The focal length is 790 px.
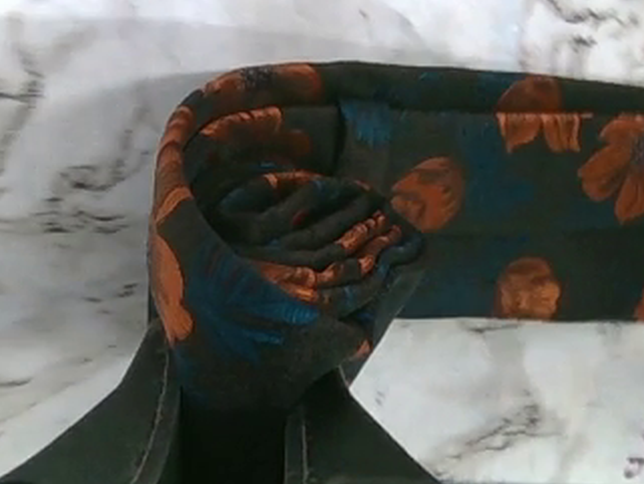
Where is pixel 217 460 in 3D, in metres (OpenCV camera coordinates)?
(-0.014, 0.030, 0.108)

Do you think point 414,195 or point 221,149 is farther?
point 414,195

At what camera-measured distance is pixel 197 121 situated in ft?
0.466

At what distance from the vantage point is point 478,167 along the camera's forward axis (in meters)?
0.198

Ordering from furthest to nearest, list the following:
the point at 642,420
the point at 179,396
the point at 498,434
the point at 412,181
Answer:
the point at 642,420 → the point at 498,434 → the point at 412,181 → the point at 179,396

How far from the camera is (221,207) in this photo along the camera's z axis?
12.4 centimetres

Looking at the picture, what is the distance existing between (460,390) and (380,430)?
0.481 feet

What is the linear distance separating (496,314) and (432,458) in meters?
0.049

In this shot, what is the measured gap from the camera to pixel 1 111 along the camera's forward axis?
0.162 m

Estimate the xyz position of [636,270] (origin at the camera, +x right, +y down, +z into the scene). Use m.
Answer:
(0.094, 0.008, 0.239)

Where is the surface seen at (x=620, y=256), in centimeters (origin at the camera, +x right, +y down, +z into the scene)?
(8.7, 0.4, 23.4)

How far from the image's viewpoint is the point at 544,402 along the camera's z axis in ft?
0.818

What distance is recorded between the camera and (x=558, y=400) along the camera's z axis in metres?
0.252

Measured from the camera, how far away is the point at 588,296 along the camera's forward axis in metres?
0.235

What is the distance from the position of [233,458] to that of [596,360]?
0.177 metres

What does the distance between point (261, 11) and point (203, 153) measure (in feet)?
0.188

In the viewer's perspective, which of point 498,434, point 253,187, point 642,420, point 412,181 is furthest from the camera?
point 642,420

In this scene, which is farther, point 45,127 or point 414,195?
point 414,195

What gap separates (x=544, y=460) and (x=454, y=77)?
0.133 m

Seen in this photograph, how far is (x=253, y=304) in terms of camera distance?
0.100m

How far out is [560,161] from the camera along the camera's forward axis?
0.211 m

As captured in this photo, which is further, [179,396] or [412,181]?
[412,181]
